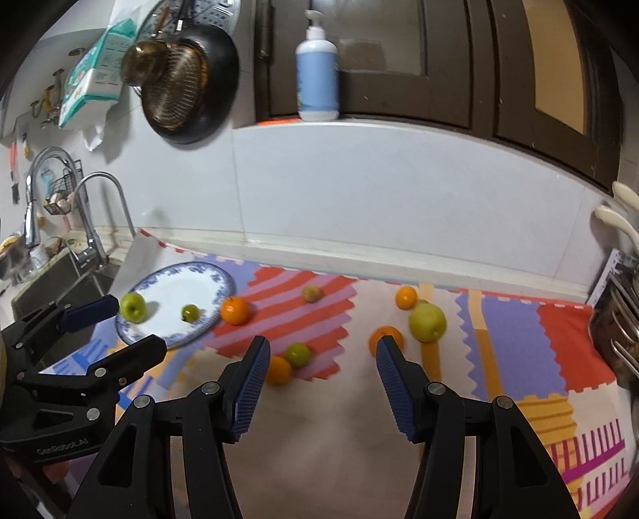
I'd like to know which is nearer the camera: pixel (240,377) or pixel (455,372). Pixel (240,377) is the nearer one.
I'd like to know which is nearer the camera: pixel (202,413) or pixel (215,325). Pixel (202,413) is the nearer one.
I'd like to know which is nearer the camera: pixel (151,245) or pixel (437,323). Pixel (437,323) is the nearer one.
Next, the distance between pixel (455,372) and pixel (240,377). Just about 10.6 in.
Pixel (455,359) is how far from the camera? Approximately 10.6 in.
